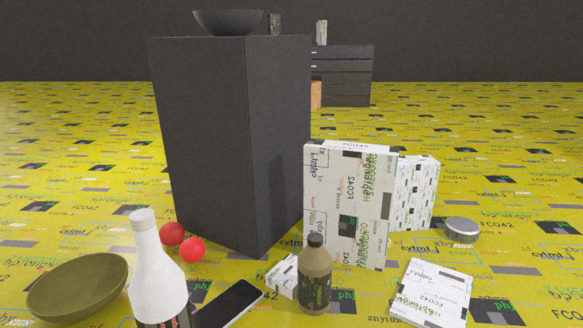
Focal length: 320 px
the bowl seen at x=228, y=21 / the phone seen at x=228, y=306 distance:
59.1 cm
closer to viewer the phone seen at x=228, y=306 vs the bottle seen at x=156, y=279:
the bottle
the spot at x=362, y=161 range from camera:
64.8 cm
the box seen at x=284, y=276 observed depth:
67.9 cm
